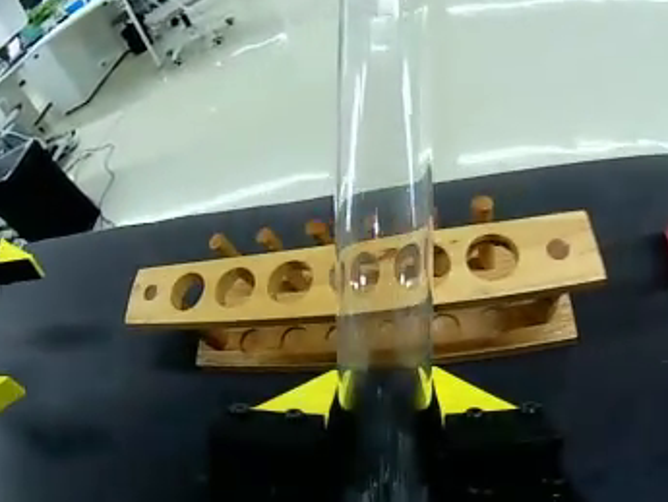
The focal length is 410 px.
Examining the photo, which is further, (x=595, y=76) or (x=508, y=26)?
(x=508, y=26)

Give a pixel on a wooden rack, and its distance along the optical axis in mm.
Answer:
(539, 254), 151 mm

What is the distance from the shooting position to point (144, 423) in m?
0.262

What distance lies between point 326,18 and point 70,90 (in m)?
2.310

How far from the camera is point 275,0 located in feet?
8.951

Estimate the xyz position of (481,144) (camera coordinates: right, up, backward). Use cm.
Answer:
(52.7, 38.6, -138.0)

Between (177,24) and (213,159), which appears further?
(177,24)

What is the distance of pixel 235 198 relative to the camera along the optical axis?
1584 millimetres

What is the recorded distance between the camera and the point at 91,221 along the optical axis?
5.982 ft

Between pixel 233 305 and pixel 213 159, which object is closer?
pixel 233 305

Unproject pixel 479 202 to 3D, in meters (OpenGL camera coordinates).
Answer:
(0.070, 0.023, -0.189)

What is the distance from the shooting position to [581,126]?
1.279 m

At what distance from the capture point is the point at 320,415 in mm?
85

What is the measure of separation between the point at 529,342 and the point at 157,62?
3239 millimetres

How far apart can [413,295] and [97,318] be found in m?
0.346

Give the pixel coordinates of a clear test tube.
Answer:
(386,161)

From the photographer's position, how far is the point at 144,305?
0.682ft

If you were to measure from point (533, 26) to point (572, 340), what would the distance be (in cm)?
211.0

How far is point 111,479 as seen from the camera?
0.244 metres
